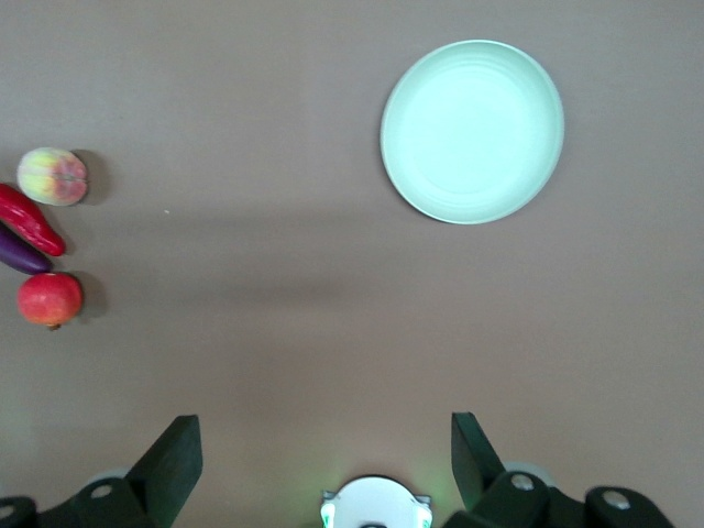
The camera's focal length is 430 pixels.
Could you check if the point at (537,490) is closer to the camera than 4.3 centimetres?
No
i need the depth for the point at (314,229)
60.7 centimetres
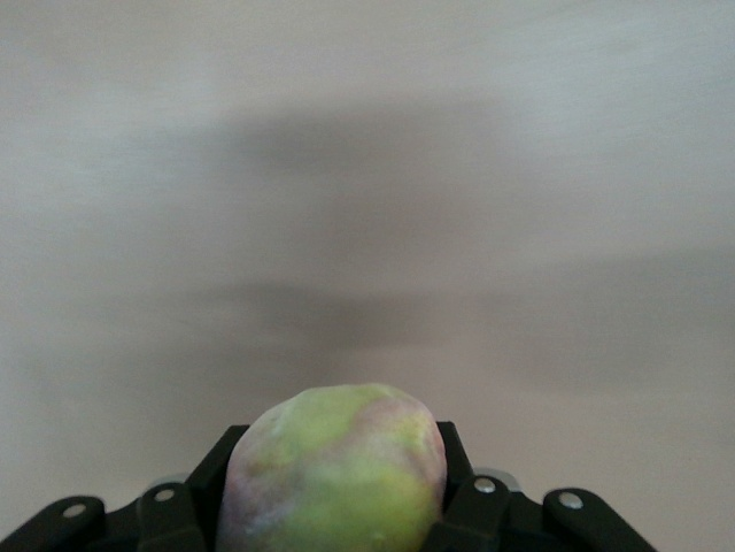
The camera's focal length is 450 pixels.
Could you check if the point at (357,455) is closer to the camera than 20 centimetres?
Yes
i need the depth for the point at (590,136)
20.8 centimetres
